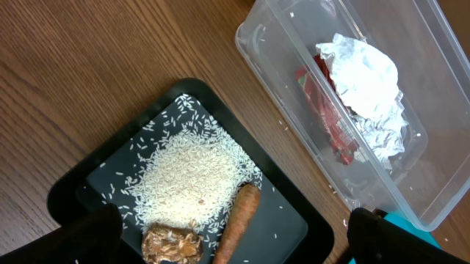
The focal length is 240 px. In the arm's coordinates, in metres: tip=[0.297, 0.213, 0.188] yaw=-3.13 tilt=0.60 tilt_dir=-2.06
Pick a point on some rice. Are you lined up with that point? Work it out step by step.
Rice: at (190, 172)
Going straight down, the gripper lands at: (183, 170)
Gap right in the picture ≈ 0.008 m
Gap up in the picture ≈ -0.002 m
Picture right, in the arm's axes = (cos(yaw), sin(yaw)) = (cos(-3.13), sin(-3.13)) = (-1.000, -0.012)
Picture up, in the arm's axes = (-sin(yaw), cos(yaw)) = (0.012, -1.000)
Move = gap right · picture right + gap up · picture up = 0.008 · (-1.000, -0.012) + (-0.002) · (0.012, -1.000) = (-0.008, 0.002) m
Target = tip + move = (0.297, 0.213) + (-0.008, 0.002) = (0.289, 0.215) m
Length of the move = √((-0.008)² + 0.002²) = 0.008 m
Lined up (within 0.02 m)? 0.008 < 0.02, so yes
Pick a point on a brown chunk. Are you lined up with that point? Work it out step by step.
Brown chunk: at (171, 246)
Going straight down, the gripper lands at: (183, 170)
Gap right in the picture ≈ -0.013 m
Gap up in the picture ≈ -0.078 m
Picture right, in the arm's axes = (cos(yaw), sin(yaw)) = (cos(-3.13), sin(-3.13)) = (-1.000, -0.012)
Picture up, in the arm's axes = (-sin(yaw), cos(yaw)) = (0.012, -1.000)
Move = gap right · picture right + gap up · picture up = -0.013 · (-1.000, -0.012) + (-0.078) · (0.012, -1.000) = (0.012, 0.078) m
Target = tip + move = (0.297, 0.213) + (0.012, 0.078) = (0.309, 0.291) m
Length of the move = √(0.012² + 0.078²) = 0.079 m
Lined up (within 0.02 m)? 0.079 ≥ 0.02, so no
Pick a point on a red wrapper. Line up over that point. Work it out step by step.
Red wrapper: at (331, 125)
Going straight down, the gripper lands at: (183, 170)
Gap right in the picture ≈ 0.165 m
Gap up in the picture ≈ 0.054 m
Picture right, in the arm's axes = (cos(yaw), sin(yaw)) = (cos(-3.13), sin(-3.13)) = (-1.000, -0.012)
Picture up, in the arm's axes = (-sin(yaw), cos(yaw)) = (0.012, -1.000)
Move = gap right · picture right + gap up · picture up = 0.165 · (-1.000, -0.012) + 0.054 · (0.012, -1.000) = (-0.164, -0.056) m
Target = tip + move = (0.297, 0.213) + (-0.164, -0.056) = (0.133, 0.157) m
Length of the move = √((-0.164)² + (-0.056)²) = 0.173 m
Lined up to begin with (within 0.02 m)? 0.173 ≥ 0.02, so no
